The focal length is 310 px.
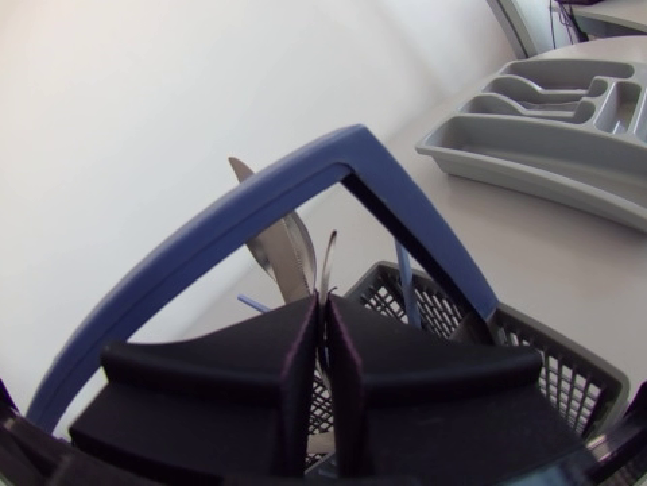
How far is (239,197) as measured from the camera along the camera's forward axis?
6.0 cm

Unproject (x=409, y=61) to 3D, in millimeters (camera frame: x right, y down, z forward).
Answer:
(221, -458, 657)

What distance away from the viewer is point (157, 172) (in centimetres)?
53.8

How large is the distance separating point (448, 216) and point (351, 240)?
160 millimetres

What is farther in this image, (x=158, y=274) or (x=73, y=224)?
(x=73, y=224)

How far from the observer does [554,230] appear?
226 millimetres

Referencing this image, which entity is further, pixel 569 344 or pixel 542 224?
pixel 542 224

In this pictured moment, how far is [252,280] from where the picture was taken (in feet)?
1.93

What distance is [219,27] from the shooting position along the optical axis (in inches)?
19.42

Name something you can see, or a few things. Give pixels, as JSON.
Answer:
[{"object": "basket", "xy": [566, 367]}]

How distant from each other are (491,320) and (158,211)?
615 mm

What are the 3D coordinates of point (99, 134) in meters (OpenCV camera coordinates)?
(-0.458, -0.211, 0.470)

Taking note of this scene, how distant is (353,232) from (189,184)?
347 millimetres

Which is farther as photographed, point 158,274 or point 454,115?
point 454,115

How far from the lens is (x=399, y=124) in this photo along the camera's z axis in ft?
2.28

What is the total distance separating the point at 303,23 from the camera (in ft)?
1.80

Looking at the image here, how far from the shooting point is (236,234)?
6.1 cm

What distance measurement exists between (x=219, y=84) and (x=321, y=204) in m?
0.34
